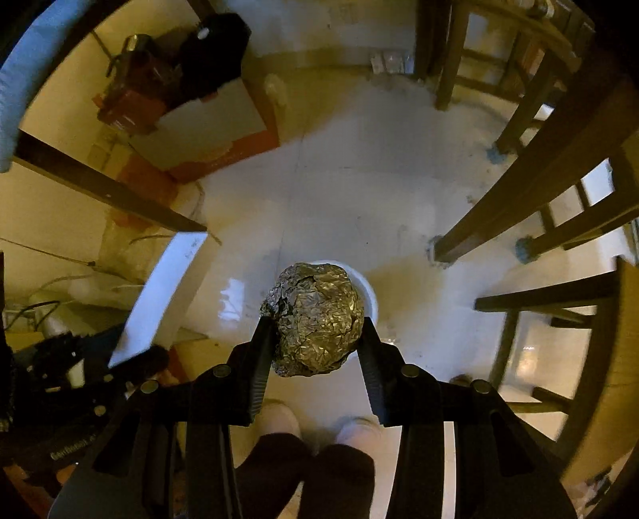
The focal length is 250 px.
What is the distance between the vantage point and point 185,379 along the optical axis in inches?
23.72

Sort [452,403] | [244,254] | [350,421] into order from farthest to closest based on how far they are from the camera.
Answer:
[244,254] → [350,421] → [452,403]

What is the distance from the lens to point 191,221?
0.612 metres

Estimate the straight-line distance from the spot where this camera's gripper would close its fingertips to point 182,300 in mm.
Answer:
90

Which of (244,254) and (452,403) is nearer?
(452,403)

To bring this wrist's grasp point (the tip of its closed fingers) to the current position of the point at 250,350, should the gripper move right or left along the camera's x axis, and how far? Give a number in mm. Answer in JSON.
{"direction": "left", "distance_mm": 24}

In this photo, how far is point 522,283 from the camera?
469 millimetres

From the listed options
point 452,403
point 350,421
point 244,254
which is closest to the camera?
point 452,403

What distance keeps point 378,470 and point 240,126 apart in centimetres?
98.4

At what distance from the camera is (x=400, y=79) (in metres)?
0.639

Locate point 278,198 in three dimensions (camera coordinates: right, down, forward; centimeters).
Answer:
(-9.1, -17.5, 64.2)

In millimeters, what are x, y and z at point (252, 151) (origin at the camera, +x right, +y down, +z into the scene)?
(-179, -336, 669)

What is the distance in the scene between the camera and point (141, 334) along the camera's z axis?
136mm

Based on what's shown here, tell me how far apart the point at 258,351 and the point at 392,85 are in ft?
2.927

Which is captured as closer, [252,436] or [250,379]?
[250,379]

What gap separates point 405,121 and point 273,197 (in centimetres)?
45.6

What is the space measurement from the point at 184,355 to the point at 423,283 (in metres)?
0.688

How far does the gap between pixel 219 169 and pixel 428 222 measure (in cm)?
63.5

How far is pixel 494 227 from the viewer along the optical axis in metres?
0.257

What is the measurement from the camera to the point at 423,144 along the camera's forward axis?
1.919 ft

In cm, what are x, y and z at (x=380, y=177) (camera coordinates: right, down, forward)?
(17.5, -22.3, 59.4)

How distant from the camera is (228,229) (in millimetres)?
658

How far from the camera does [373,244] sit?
0.571 meters

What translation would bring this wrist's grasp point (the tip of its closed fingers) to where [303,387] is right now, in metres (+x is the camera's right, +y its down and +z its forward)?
(-0.023, 0.266, 0.418)

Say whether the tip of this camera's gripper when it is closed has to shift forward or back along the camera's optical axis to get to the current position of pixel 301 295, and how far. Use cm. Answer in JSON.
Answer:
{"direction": "back", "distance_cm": 2.9}

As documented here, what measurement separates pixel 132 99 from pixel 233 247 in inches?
18.78

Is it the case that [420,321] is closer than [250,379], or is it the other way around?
[250,379]
